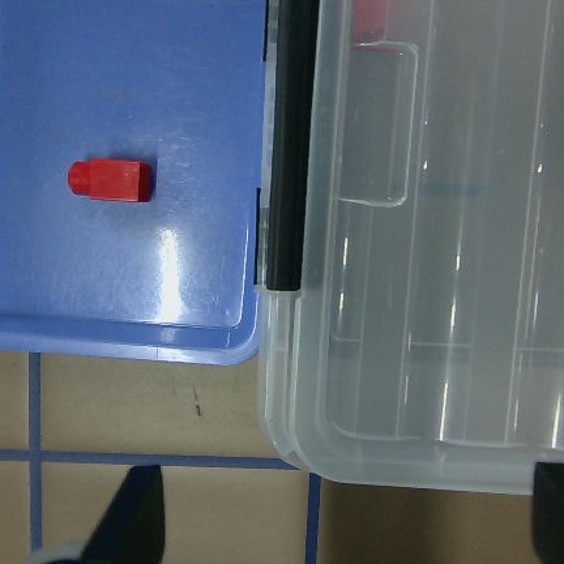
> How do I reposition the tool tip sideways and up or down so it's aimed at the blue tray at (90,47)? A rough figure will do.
18 centimetres to the left; 19 centimetres up.
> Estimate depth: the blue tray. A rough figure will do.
Approx. 48 centimetres.
